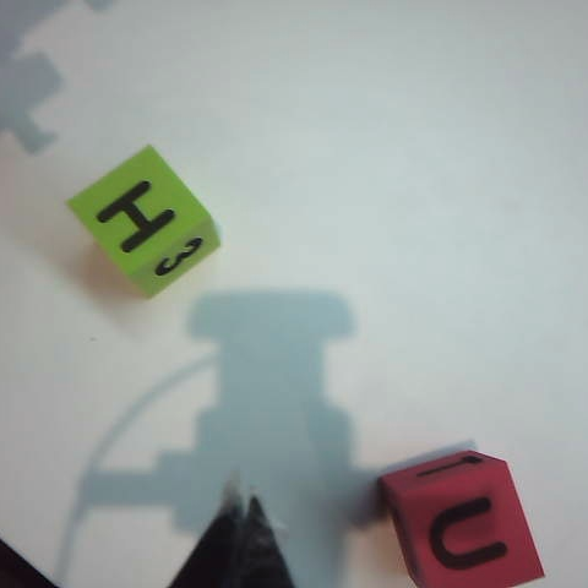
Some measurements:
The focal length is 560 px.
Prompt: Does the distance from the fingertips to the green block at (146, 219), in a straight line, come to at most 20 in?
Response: Yes.

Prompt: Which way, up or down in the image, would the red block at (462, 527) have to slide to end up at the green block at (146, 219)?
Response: up

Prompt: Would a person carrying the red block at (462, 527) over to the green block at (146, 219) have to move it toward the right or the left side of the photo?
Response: left

